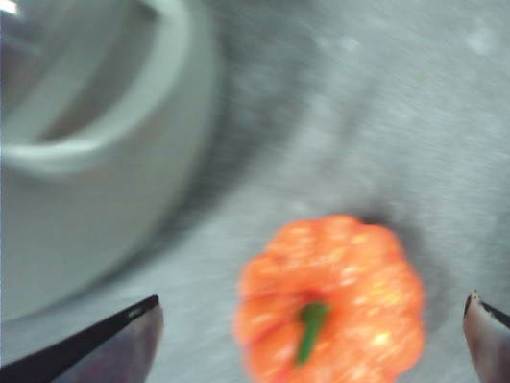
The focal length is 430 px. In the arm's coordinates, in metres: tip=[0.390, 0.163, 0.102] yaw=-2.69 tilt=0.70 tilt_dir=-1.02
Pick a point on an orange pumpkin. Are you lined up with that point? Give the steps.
Orange pumpkin: pixel (329, 328)
Going straight down, the gripper lands at: (320, 320)
Gap right in the image ≈ 0.003 m
Gap up in the image ≈ -0.003 m
Image right, in the arm's axes = (cos(yaw), sin(yaw)) = (cos(-2.69), sin(-2.69)) = (-0.900, -0.436)
Image up, in the arm's axes = (-sin(yaw), cos(yaw)) = (0.436, -0.900)
Move = gap right × image right + gap up × image up = 0.003 × (-0.900, -0.436) + (-0.003) × (0.436, -0.900) = (-0.004, 0.001) m
Goal = tip + move = (0.390, 0.163) + (-0.004, 0.001) = (0.386, 0.164) m
Distance to move = √((-0.004)² + 0.001²) = 0.004 m
Lined up (within 0.02 m)? 0.004 < 0.02, so yes
